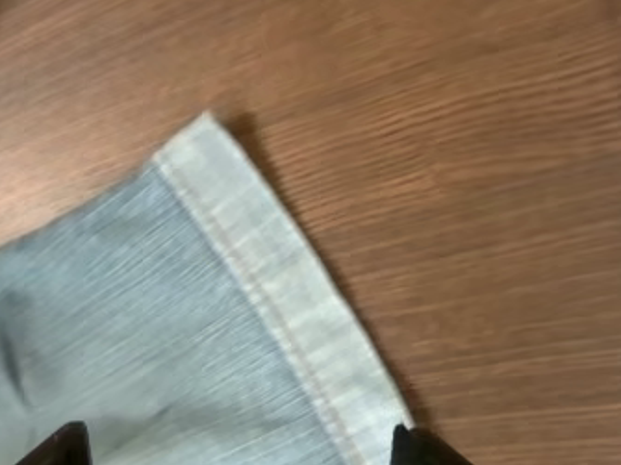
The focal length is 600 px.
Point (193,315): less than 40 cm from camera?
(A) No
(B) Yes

B

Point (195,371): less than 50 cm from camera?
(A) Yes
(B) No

A

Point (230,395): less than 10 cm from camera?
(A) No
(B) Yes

A

